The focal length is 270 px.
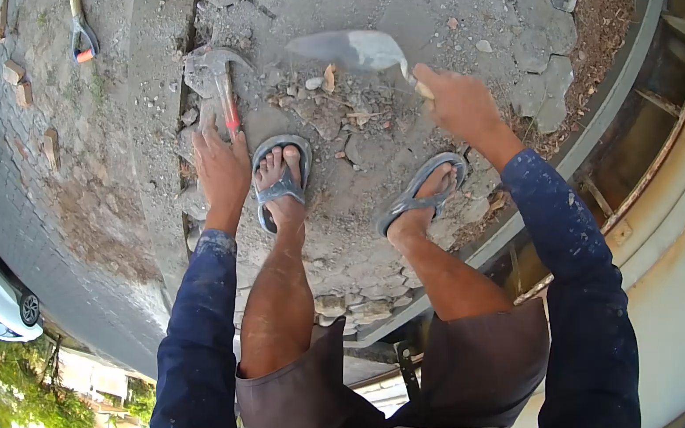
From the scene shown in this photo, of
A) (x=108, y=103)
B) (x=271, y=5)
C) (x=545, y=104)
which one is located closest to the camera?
(x=271, y=5)

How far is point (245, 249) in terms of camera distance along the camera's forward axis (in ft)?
2.498

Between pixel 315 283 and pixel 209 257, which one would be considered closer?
pixel 209 257

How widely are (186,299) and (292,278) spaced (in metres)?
0.167

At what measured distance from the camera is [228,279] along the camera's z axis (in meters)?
0.325

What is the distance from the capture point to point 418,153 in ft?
1.767

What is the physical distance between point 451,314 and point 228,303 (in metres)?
0.314

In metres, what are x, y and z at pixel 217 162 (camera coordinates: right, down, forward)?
(-0.175, -0.071, 0.345)

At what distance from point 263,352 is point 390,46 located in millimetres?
420

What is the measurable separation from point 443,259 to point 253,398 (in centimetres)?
38.1

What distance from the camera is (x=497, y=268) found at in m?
1.558

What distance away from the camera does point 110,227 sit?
108.2cm

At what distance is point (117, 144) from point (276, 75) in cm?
83.0

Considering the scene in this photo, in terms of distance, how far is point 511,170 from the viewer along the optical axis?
272mm

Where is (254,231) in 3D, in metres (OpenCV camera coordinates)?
(-0.233, 0.046, 0.687)

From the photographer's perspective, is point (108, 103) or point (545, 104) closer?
point (545, 104)

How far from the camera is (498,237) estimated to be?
0.832m

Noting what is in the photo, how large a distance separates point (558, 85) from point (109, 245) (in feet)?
6.942

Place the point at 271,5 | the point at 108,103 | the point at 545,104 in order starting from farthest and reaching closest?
the point at 108,103
the point at 545,104
the point at 271,5

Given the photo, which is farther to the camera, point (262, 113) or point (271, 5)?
point (262, 113)

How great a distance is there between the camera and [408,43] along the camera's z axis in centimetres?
37.4

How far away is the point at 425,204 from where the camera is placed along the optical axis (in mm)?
555

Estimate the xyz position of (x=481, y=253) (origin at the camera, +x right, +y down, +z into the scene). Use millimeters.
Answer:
(507, 146, 885)
